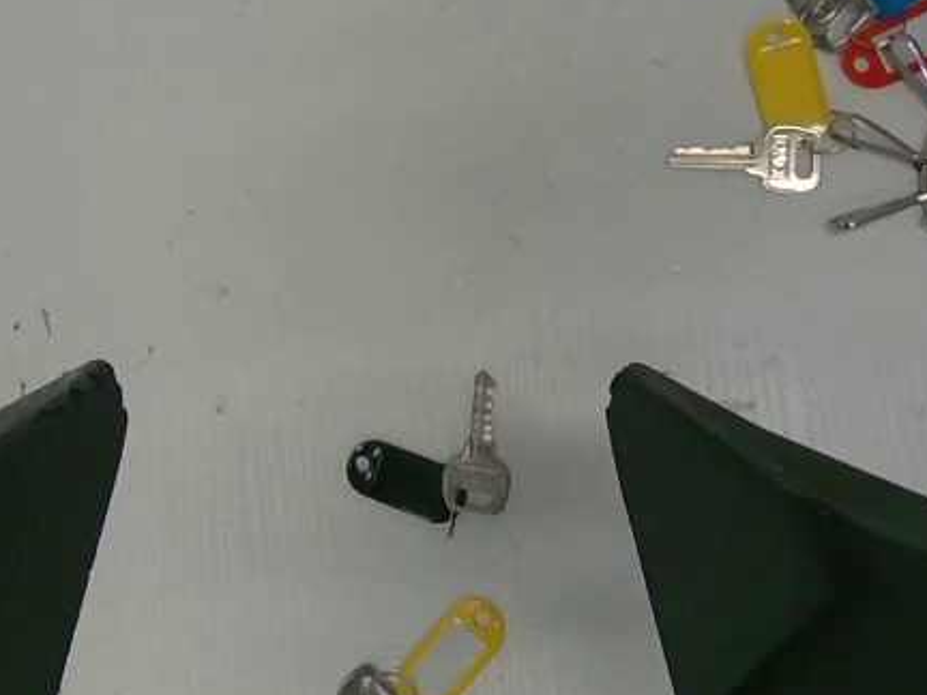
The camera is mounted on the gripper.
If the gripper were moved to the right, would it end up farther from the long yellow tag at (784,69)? No.
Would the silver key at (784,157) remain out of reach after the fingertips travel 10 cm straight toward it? Yes.
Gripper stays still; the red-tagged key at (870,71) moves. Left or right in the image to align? left
